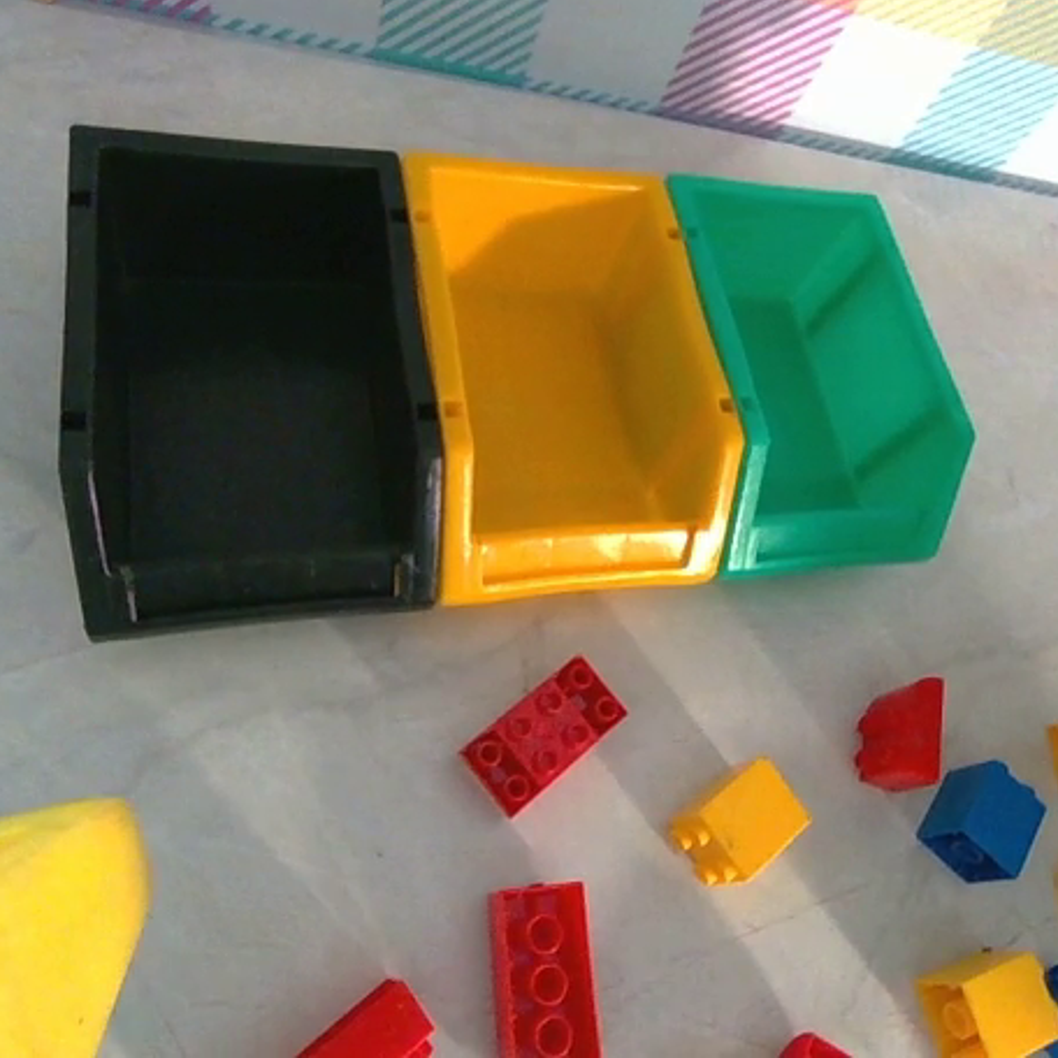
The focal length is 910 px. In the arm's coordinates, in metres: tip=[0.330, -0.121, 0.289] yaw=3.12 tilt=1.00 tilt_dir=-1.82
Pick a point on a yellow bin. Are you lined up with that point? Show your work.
Yellow bin: at (574, 560)
Going straight down, the gripper lands at: (338, 958)
Offset right in the image ≈ 0.070 m
Offset up in the image ≈ 0.143 m
Image right, in the arm's axes = (cos(yaw), sin(yaw)) = (cos(3.12), sin(3.12)) = (-1.000, 0.022)
Image up, in the arm's axes = (-sin(yaw), cos(yaw)) = (-0.022, -1.000)
Move = offset right * image right + offset up * image up = 0.070 * (-1.000, 0.022) + 0.143 * (-0.022, -1.000) = (-0.073, -0.141) m
Target = tip + move = (0.330, -0.121) + (-0.073, -0.141) = (0.257, -0.262) m
Length of the move = sqrt((-0.073)^2 + (-0.141)^2) = 0.159 m
Lined up (within 0.02 m)? 0.159 >= 0.02, so no
